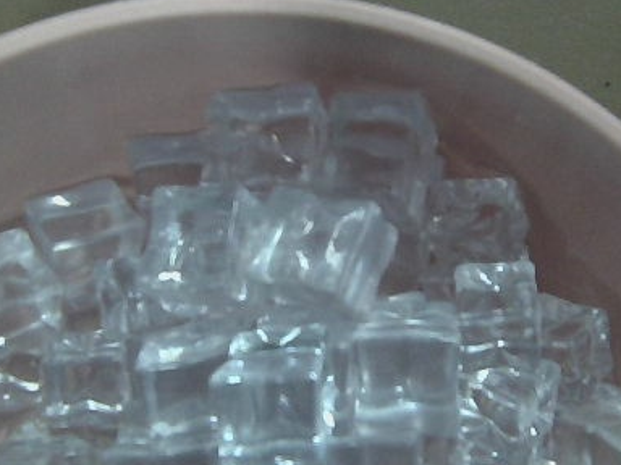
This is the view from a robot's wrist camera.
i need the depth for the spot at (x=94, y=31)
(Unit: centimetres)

11.8 centimetres.

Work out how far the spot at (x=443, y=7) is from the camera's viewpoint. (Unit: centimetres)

20.9 centimetres.

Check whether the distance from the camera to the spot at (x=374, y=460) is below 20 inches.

Yes.

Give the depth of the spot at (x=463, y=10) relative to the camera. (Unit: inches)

8.2 inches.

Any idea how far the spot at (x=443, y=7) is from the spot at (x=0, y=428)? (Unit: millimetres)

159 millimetres.

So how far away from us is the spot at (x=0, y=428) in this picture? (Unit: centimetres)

18.2 centimetres.

